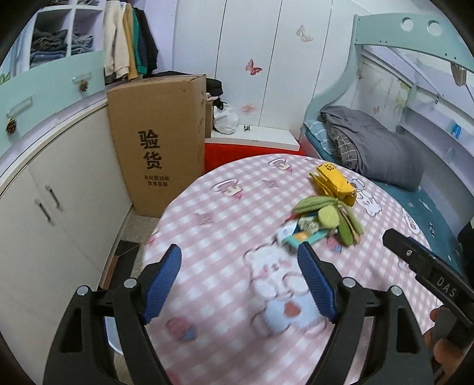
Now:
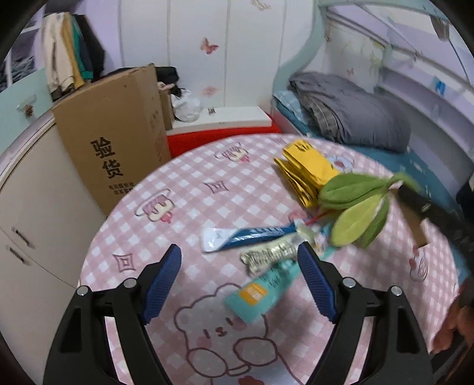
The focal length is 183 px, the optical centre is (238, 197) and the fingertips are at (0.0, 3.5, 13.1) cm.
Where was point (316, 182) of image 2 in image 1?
[336, 190]
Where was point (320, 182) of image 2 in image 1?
[338, 190]
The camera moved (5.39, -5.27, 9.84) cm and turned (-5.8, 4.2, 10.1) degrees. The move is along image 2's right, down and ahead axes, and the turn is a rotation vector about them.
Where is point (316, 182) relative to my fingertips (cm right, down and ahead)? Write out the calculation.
Match in image 1: (336, 190)
Lens distortion: too large to triangulate
Depth by eye ≈ 18.4 cm
Right of the camera ≈ 8.4 cm
Down from the camera ≈ -1.6 cm
From the fingertips = (right, down, depth) − fingertips = (8.4, -1.6, 18.4) − (0.0, 3.5, 13.1) = (8.4, -5.1, 5.3) cm
Would the fingertips close on that exact spot? no
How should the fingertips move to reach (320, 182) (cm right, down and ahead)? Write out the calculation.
Match in image 1: (338, 190)
Lens distortion: too large to triangulate
Depth by eye ≈ 18.2 cm
Right of the camera ≈ 8.8 cm
Down from the camera ≈ -1.6 cm
From the fingertips = (right, down, depth) − fingertips = (8.8, -1.6, 18.2) − (0.0, 3.5, 13.1) = (8.8, -5.1, 5.1) cm
Would the fingertips close on that exact spot? no
